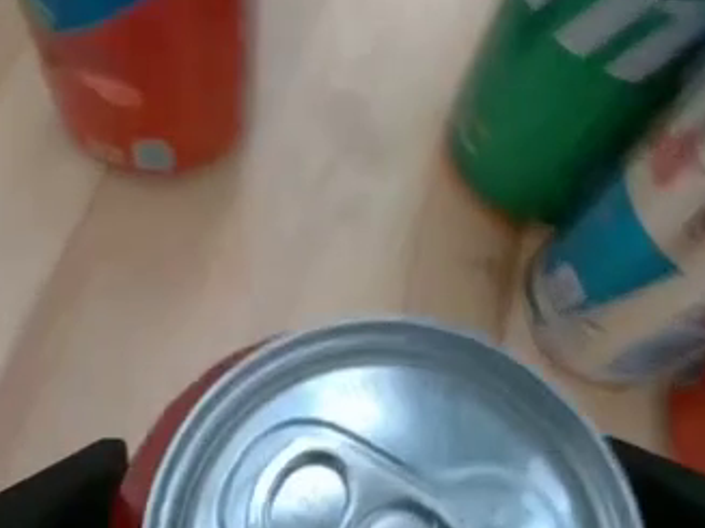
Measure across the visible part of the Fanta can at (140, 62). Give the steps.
Actual span ≈ 5.3 cm
Edges: (44, 62), (244, 62)
Apparent span = 244 − 44 = 200 px
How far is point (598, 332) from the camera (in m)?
0.192
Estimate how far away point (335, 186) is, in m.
0.232
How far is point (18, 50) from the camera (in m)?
0.240
